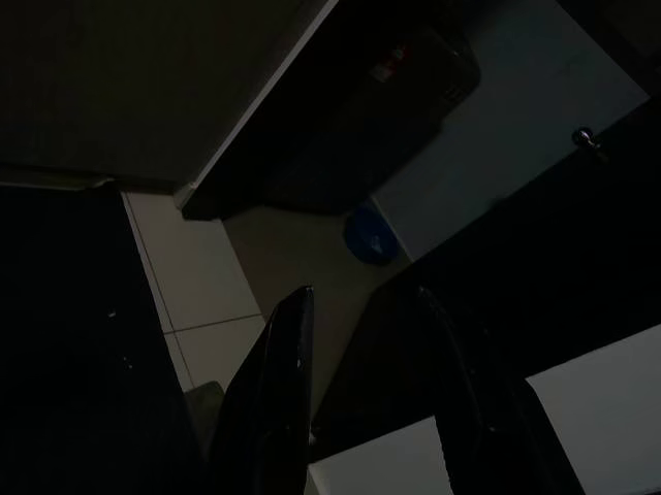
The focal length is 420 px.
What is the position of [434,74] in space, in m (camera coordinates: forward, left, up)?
(1.149, -0.292, 0.467)

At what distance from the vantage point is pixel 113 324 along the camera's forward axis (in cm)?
83.3

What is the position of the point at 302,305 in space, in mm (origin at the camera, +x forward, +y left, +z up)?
(96, 6, -15)

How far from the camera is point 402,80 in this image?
111.6 cm

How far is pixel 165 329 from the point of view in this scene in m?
0.897

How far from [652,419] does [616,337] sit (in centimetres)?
8.9

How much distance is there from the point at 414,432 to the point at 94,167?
0.843 m

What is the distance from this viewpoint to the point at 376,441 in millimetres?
718

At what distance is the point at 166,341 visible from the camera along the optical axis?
880 mm

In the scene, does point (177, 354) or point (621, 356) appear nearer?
point (621, 356)

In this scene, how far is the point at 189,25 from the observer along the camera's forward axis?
73.4cm

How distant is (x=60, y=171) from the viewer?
2.931ft

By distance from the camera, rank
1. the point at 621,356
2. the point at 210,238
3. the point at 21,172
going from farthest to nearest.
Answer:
1. the point at 210,238
2. the point at 21,172
3. the point at 621,356

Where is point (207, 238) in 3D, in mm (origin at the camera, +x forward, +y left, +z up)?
(1128, 331, 11)

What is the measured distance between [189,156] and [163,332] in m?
0.418

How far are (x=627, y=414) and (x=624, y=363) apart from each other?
0.183ft

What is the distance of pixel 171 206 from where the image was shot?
111.3 centimetres

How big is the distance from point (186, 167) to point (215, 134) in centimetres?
12.3

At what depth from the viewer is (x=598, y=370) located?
487 millimetres

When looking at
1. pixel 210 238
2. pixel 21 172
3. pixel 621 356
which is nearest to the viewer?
pixel 621 356

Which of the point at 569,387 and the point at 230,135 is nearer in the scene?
the point at 569,387

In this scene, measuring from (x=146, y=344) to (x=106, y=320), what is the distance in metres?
0.091

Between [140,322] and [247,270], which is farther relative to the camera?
[247,270]
